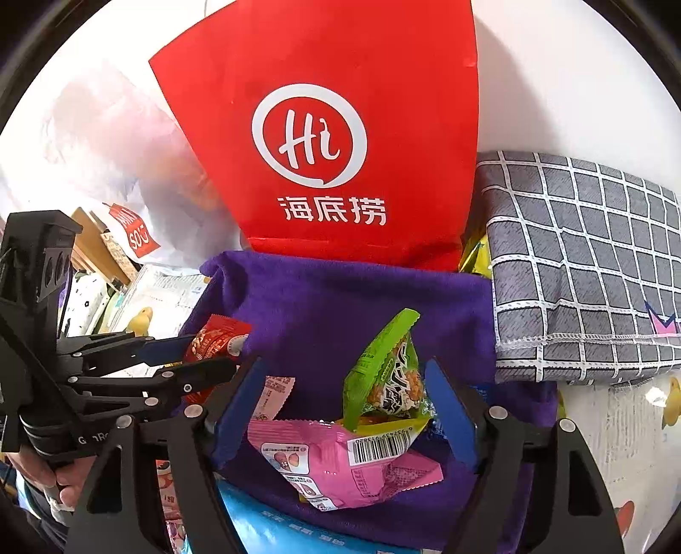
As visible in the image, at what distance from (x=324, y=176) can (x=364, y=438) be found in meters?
0.17

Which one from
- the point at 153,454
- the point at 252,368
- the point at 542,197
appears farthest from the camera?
the point at 542,197

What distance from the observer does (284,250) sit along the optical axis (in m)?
0.27

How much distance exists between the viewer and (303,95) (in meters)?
0.13

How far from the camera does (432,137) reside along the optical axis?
13.4 centimetres

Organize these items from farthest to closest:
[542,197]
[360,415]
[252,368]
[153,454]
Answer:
1. [542,197]
2. [360,415]
3. [252,368]
4. [153,454]

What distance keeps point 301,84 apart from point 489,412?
0.19 meters

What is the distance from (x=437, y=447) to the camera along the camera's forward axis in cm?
16.1

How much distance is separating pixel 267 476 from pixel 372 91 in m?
0.27

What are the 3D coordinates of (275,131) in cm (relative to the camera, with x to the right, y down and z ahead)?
(-4.9, -11.0, 15.4)

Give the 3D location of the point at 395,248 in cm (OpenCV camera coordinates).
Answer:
(4.3, -3.6, 22.5)

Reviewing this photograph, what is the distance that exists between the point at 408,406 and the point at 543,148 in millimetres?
292

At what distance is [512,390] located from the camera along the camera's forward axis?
15.6cm

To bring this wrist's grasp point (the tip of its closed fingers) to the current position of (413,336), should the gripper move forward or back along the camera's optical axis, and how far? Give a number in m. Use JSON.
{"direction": "forward", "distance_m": 0.091}

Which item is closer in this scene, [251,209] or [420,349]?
[420,349]

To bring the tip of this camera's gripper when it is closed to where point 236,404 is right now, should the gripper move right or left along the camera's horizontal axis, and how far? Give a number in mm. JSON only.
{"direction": "left", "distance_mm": 39}

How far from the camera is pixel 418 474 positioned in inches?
5.38

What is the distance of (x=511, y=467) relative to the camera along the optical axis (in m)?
0.05

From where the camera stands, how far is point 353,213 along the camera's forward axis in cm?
20.6

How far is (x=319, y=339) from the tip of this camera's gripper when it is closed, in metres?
0.11

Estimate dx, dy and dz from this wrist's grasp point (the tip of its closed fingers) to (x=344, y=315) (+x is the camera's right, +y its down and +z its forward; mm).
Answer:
(-2, -12, 117)

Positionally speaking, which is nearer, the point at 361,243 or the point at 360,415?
the point at 360,415

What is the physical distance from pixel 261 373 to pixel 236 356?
61mm

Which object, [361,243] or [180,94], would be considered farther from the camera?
[361,243]

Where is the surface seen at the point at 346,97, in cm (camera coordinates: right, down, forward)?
(0.0, -11.3, 12.4)

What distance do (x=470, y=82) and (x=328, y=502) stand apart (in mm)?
257

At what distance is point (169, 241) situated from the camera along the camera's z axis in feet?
0.84
